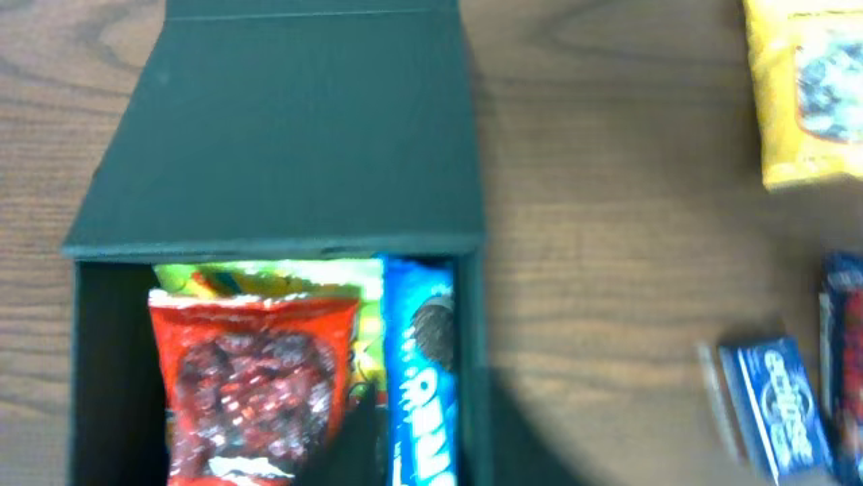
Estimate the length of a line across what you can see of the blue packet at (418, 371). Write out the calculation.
Actual size ≈ 3.7 cm
Opposite edges: (387, 373), (454, 370)
Size in pixels = √((454 - 387)² + (373 - 370)²) = 67 px
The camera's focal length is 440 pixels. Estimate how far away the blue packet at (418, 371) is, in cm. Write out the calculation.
Distance from the camera = focal length · actual size / size in pixels = 440 · 3.7 / 67 = 24.3 cm
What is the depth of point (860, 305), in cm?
25.8
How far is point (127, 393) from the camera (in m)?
0.233
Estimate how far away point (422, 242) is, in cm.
20.7
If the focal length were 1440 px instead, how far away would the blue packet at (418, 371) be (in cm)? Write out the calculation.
Distance from the camera = focal length · actual size / size in pixels = 1440 · 3.7 / 67 = 79.5 cm
